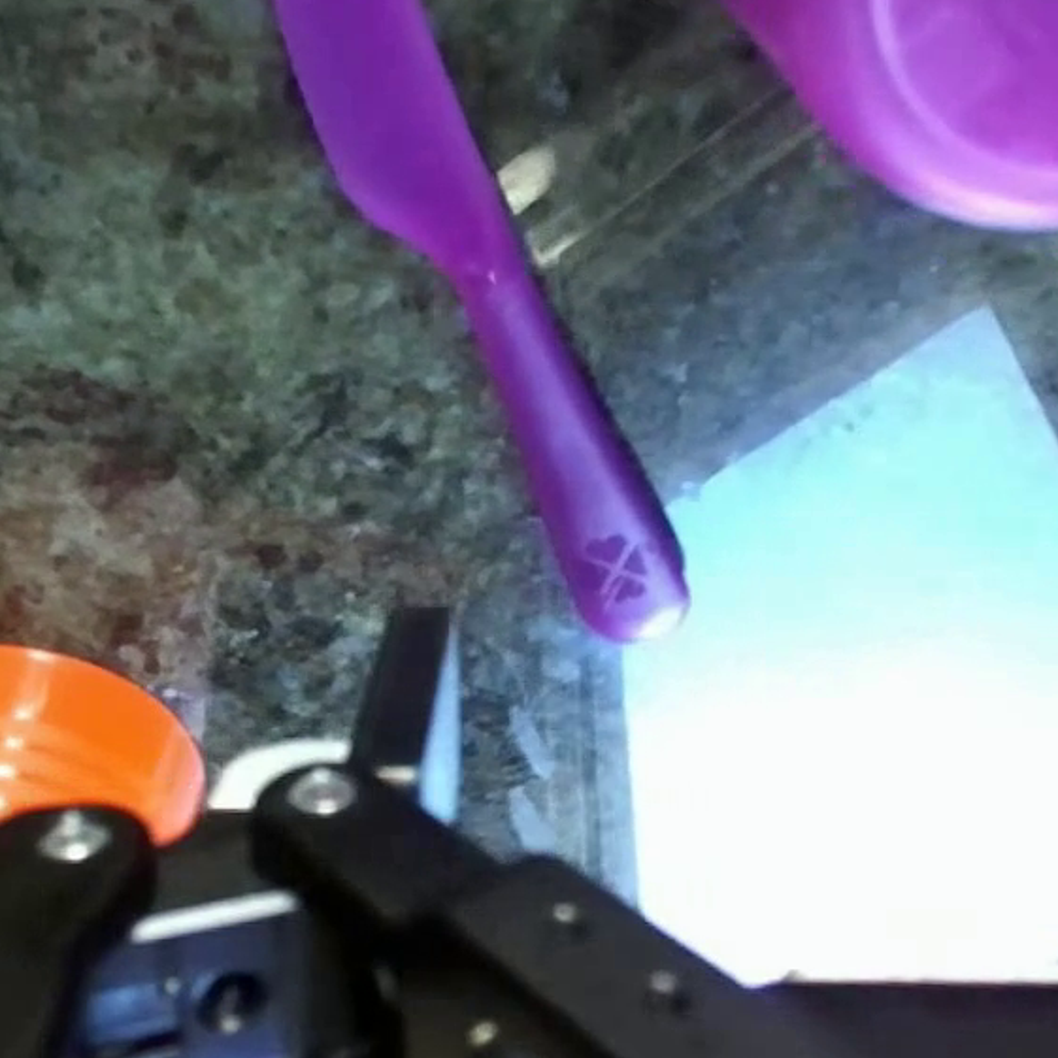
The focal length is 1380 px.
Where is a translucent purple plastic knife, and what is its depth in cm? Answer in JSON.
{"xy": [415, 178], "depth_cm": 21.4}
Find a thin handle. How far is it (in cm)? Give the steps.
Position in the image: (608, 532)
Opposite edges: (525, 465), (612, 427)
Apparent size = sqrt((612 - 525)^2 + (465 - 427)^2) = 95 px
Real size ≈ 1.7 cm
Distance = focal length * real size / apparent size = 1380 * 1.7 / 95 = 24.7 cm
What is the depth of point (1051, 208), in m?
0.130
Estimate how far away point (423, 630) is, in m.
0.148
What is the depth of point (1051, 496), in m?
0.265
